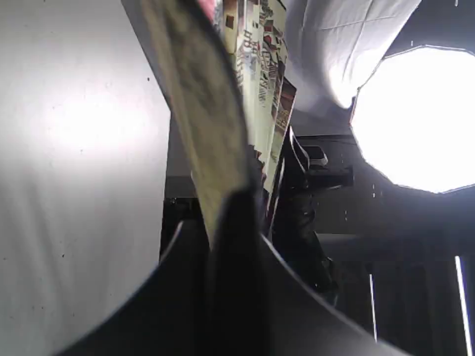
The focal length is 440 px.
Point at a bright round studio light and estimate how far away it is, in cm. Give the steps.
Pixel: (436, 119)
Edges: (427, 191), (444, 47)
Apparent size = √((444 - 427)² + (191 - 47)²) = 145 px
True size ≈ 89.9 cm
Depth = focal length · true size / apparent size = 440 · 89.9 / 145 = 272.8 cm
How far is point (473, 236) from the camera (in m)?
3.924
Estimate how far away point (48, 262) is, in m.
0.369
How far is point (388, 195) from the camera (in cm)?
490.8
